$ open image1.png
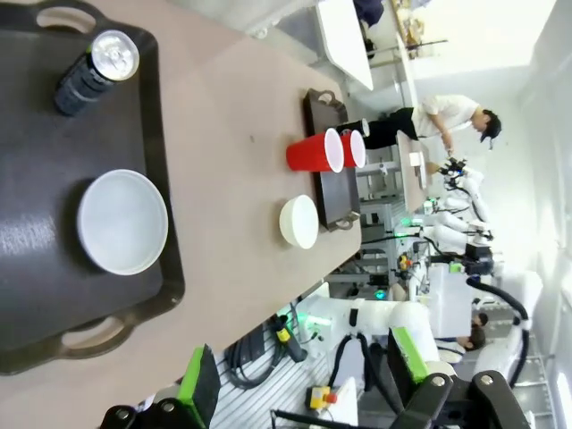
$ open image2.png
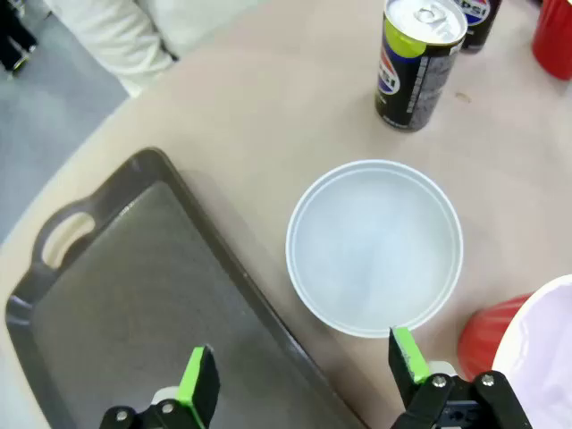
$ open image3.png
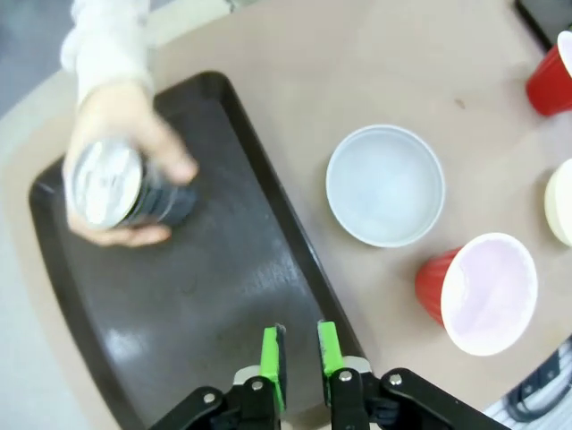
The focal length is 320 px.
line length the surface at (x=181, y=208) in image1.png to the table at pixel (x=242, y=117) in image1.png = 24.1 cm
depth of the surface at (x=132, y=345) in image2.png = 23.6 cm
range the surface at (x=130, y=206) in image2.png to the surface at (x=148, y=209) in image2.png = 1.9 cm
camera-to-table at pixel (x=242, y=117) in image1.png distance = 60.9 cm
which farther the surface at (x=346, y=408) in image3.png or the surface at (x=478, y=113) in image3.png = the surface at (x=478, y=113) in image3.png
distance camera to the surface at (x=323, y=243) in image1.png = 89.7 cm
